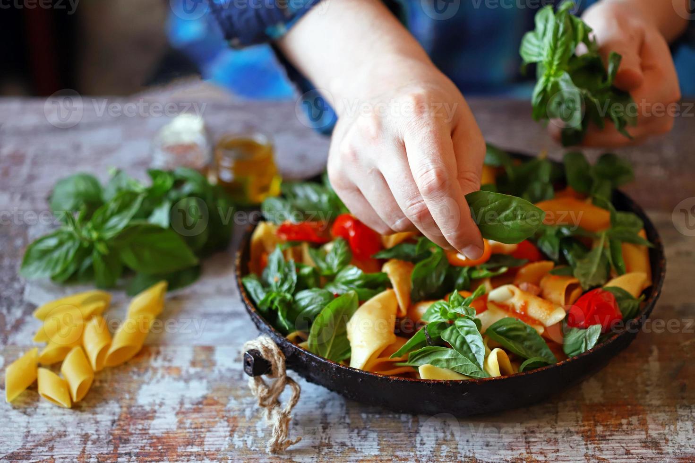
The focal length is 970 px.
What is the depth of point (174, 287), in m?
0.772
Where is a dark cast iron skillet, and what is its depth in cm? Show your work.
Location: (454, 390)
Opposite edges: (249, 373), (635, 335)
Size in the image = sqrt((635 - 249)^2 + (373 - 335)^2) = 388 px
True size: about 24.5 cm
Distance = focal length * true size / size in the image = 970 * 24.5 / 388 = 61.2 cm
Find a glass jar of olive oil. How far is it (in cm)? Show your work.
Location: (246, 167)
Opposite edges: (231, 135), (262, 201)
Size in the image = sqrt((262 - 231)^2 + (201 - 135)^2) = 73 px
True size: about 6.5 cm
Distance = focal length * true size / size in the image = 970 * 6.5 / 73 = 86.4 cm
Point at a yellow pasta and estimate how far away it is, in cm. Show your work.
Location: (525, 304)
Opposite edges: (489, 293), (563, 317)
Size in the image = sqrt((563 - 489)^2 + (317 - 293)^2) = 78 px
True size: about 5.2 cm
Distance = focal length * true size / size in the image = 970 * 5.2 / 78 = 64.7 cm
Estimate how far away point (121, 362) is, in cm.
70.2
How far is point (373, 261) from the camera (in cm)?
70.5
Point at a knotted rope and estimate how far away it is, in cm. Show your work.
Location: (274, 393)
Opposite edges: (264, 336), (283, 451)
Size in the image = sqrt((283 - 264)^2 + (451 - 336)^2) = 117 px
True size: about 7.6 cm
Distance = focal length * true size / size in the image = 970 * 7.6 / 117 = 63.0 cm
